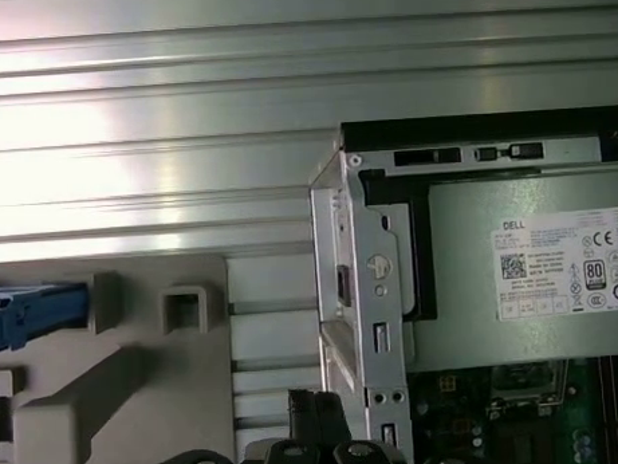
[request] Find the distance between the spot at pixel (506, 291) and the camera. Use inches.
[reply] 8.8
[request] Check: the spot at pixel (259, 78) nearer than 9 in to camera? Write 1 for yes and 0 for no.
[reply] 0
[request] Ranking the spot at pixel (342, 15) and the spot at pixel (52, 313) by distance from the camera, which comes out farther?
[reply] spot at pixel (342, 15)
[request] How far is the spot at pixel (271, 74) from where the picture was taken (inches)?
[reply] 14.8
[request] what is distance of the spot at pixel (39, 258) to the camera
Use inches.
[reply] 14.3
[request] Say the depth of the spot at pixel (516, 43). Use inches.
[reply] 15.3
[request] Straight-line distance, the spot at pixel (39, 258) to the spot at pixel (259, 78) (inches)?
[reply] 7.9
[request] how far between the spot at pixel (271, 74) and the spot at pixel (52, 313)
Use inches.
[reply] 8.5
